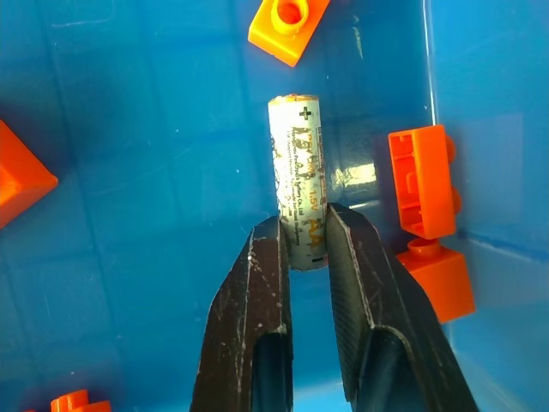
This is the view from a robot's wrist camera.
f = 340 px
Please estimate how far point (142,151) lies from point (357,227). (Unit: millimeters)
74
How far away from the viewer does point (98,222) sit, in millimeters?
114
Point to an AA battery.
(298,171)
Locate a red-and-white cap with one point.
can't see any red-and-white cap
